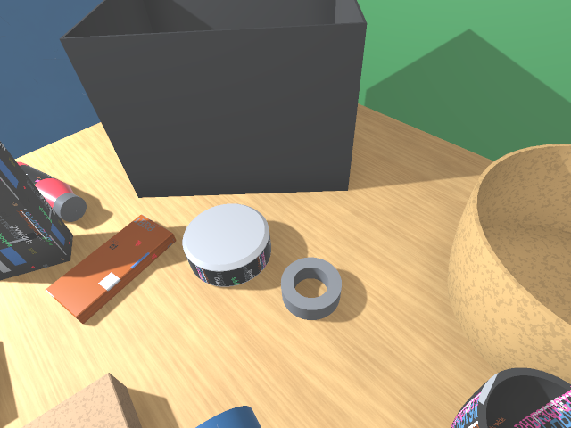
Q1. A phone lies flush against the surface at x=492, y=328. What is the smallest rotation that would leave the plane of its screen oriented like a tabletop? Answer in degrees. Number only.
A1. 85

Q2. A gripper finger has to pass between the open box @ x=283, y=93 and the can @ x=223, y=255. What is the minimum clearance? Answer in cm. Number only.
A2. 4.6

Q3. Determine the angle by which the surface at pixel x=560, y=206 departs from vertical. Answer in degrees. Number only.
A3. 8

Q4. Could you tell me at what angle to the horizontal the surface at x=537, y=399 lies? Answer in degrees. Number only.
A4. 88

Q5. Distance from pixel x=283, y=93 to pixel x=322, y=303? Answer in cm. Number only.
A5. 19.6

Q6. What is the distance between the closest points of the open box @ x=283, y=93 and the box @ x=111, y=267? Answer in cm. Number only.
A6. 4.1

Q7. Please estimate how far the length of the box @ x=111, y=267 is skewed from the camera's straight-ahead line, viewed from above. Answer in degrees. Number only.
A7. 38

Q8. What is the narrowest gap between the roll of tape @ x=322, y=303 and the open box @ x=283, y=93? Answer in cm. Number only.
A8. 11.1

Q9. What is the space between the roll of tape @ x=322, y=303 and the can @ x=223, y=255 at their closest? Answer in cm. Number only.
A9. 2.5

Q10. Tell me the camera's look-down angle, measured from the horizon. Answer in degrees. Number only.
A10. 47

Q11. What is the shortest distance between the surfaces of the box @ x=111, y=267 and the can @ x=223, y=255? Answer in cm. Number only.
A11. 2.2

